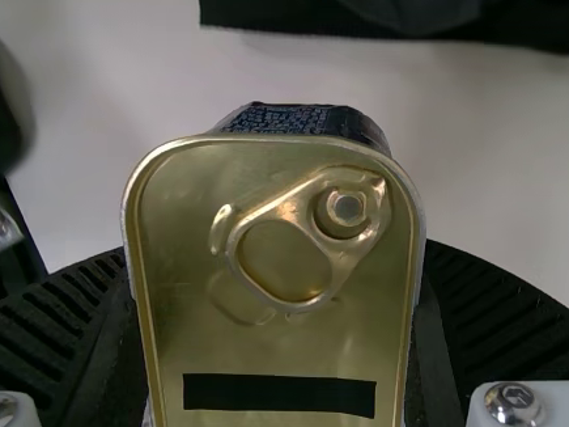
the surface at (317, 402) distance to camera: 3.9 in
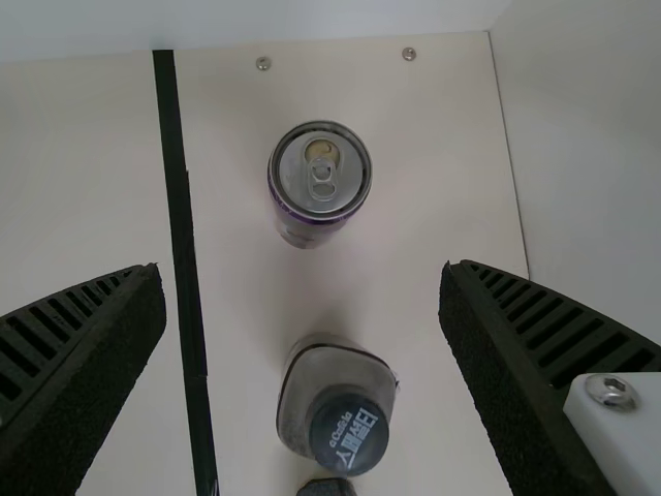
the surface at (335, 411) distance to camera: 7.5 in
